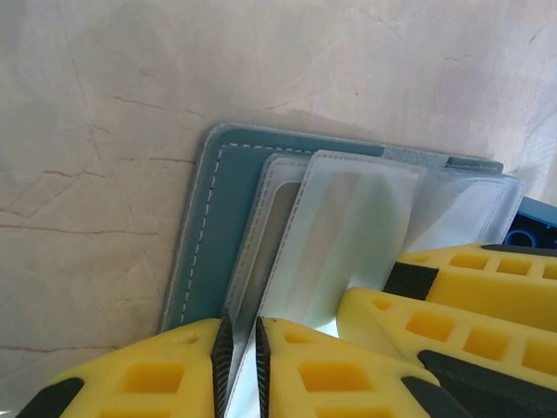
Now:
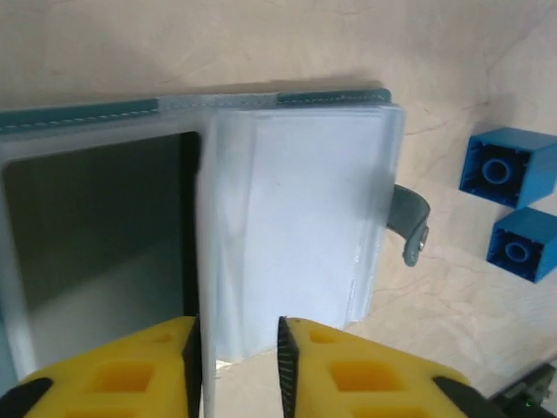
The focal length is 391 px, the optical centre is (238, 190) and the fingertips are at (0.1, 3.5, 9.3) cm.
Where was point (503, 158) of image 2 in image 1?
[527, 229]
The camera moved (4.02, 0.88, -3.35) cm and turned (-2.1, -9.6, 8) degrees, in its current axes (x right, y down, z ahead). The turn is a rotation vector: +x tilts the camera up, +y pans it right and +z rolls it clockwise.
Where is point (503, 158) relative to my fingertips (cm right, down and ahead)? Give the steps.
Match in image 1: (527, 229)
Lens distortion: small
With the camera's turn undone = (527, 229) rotated by (2.1, 9.6, -8) degrees = (645, 168)
Shift in x = 645 - 503 = 142 px
Pixels from centre = 645 - 238 = 407 px
Depth = (focal length * move right - pixels from centre * move ahead) / shift = (391 * 4.02 - 407 * (-3.35)) / 142 = (1571.82 - (-1363.45)) / 142 = 2935.27 / 142 = 20.7 cm
Right of the camera: about 14.3 cm
Down from the camera: about -1.7 cm
Offset = (right, down, depth) - fingertips = (14.3, -1.7, 20.7) - (0.1, 3.5, 9.3) = (14.2, -5.2, 11.4) cm
Between the fingers? no
